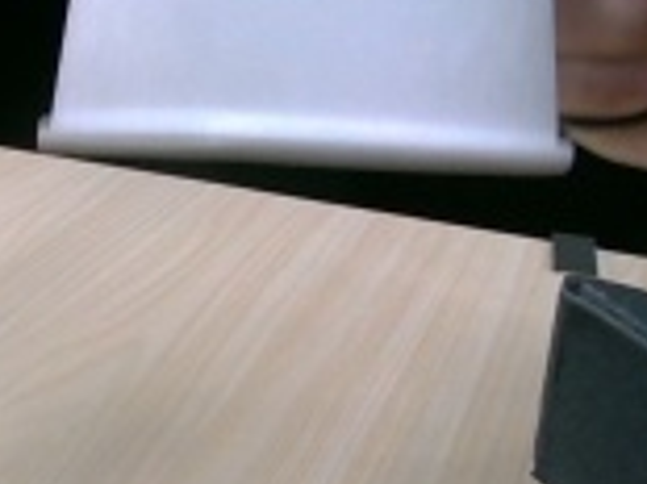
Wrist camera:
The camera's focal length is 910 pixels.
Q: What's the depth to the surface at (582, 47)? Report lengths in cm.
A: 22.6 cm
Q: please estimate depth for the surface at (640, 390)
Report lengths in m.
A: 0.093 m
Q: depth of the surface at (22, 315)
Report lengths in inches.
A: 15.2 in
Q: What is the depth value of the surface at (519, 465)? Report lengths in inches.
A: 13.1 in
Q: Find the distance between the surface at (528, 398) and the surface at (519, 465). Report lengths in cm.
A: 4.7 cm
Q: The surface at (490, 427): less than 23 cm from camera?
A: No
